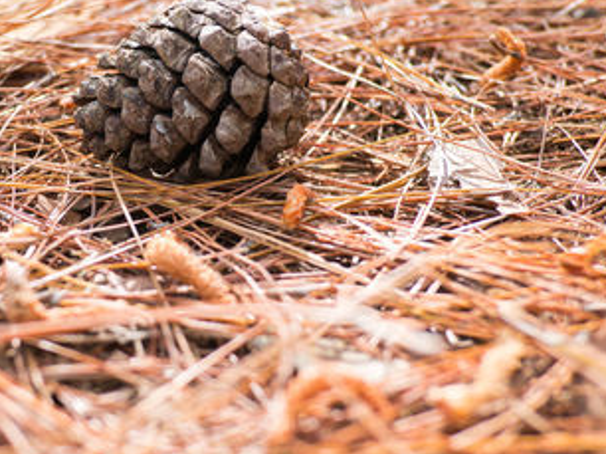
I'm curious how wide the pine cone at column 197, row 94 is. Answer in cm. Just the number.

5.4

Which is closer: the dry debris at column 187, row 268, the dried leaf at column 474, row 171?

dry debris

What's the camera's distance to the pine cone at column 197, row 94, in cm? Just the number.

28.6

